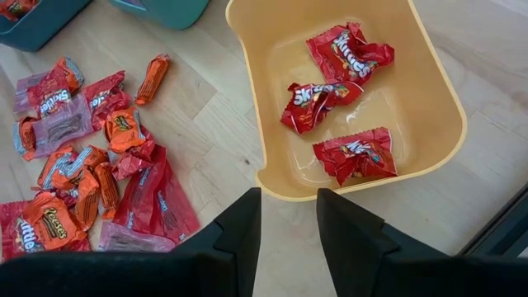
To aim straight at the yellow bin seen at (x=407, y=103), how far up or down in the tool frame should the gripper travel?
Go 1.2 cm up.
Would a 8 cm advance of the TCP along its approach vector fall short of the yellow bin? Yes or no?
yes
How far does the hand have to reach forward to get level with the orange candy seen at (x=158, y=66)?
Looks like 26.1 cm.
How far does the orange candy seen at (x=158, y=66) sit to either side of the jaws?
14.9 cm left.
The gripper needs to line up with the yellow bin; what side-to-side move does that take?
About 11.6 cm right, I think.
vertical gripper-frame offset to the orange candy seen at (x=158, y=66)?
That's 3.8 cm up, gripper frame.
